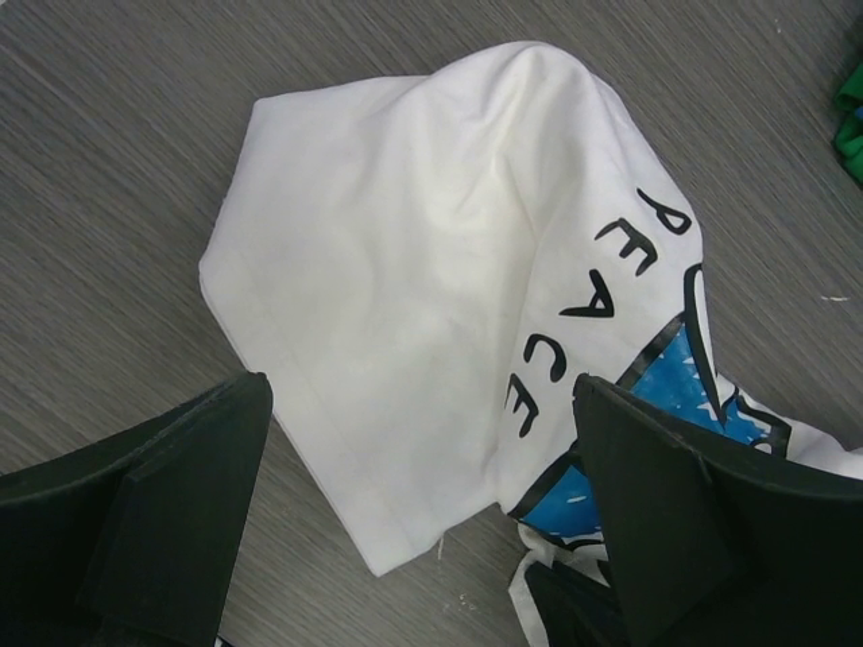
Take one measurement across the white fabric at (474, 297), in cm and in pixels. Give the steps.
Real size ≈ 20.0 cm
Endpoints: (343, 86), (567, 447)
Size in pixels = √((567 − 343)² + (447 − 86)²) = 425 px
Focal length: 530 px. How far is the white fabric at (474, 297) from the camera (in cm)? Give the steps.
Distance from the camera = focal length × real size / size in pixels = 530 × 20.0 / 425 = 24.9 cm
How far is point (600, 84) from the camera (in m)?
0.249
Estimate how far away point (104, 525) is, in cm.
7.4
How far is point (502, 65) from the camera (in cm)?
24.7
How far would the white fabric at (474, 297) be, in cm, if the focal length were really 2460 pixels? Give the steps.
Distance from the camera = focal length × real size / size in pixels = 2460 × 20.0 / 425 = 115.8 cm
